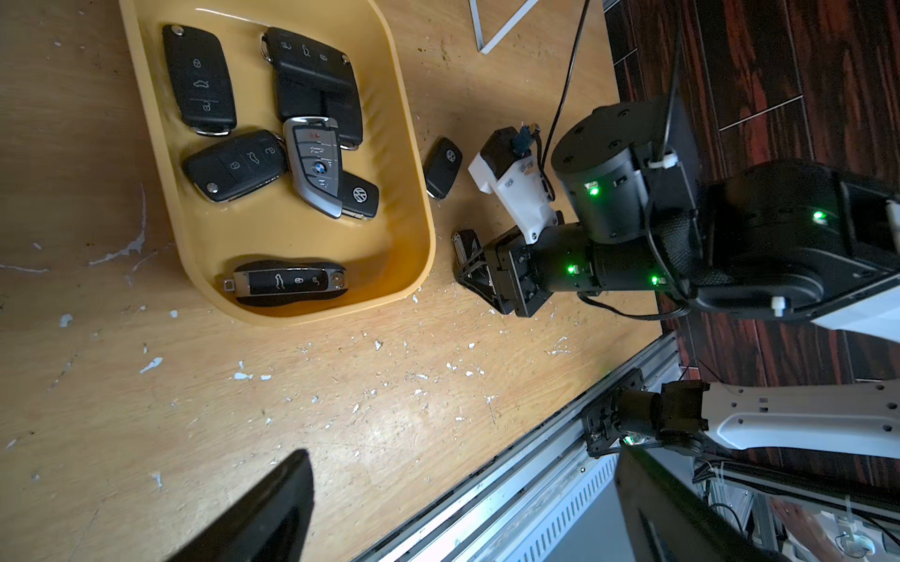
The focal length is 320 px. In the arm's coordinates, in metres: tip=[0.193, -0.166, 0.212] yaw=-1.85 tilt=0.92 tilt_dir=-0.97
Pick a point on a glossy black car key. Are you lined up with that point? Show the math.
Glossy black car key: pixel (267, 282)
Where the gripper would land if lowered vertically: (297, 392)
Error right in the picture ≈ -0.032 m
Error up in the picture ≈ 0.077 m
Picture right, in the arm's axes = (cos(yaw), sin(yaw)) = (cos(-1.85), sin(-1.85)) = (-0.276, -0.961)
Picture up, in the arm's axes = (-sin(yaw), cos(yaw)) = (0.961, -0.276)
Move = error right · picture right + error up · picture up = -0.032 · (-0.276, -0.961) + 0.077 · (0.961, -0.276) = (0.083, 0.009) m
Target = tip + move = (0.193, -0.166) + (0.083, 0.009) = (0.276, -0.157) m
Distance to move = √(0.083² + 0.009²) = 0.083 m
Lined up (within 0.02 m)? 0.083 ≥ 0.02, so no
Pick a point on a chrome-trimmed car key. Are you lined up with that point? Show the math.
Chrome-trimmed car key: pixel (311, 133)
Where the gripper would land if lowered vertically: (297, 392)
Error right in the picture ≈ -0.014 m (as if seen from straight overhead; perspective puts the point's pixel right of the landing spot)
Error up in the picture ≈ 0.191 m
Picture right, in the arm's axes = (cos(yaw), sin(yaw)) = (cos(-1.85), sin(-1.85)) = (-0.276, -0.961)
Picture up, in the arm's axes = (-sin(yaw), cos(yaw)) = (0.961, -0.276)
Move = error right · picture right + error up · picture up = -0.014 · (-0.276, -0.961) + 0.191 · (0.961, -0.276) = (0.187, -0.039) m
Target = tip + move = (0.193, -0.166) + (0.187, -0.039) = (0.380, -0.205) m
Distance to move = √(0.187² + (-0.039)²) = 0.191 m
Lined up (within 0.02 m)? 0.191 ≥ 0.02, so no
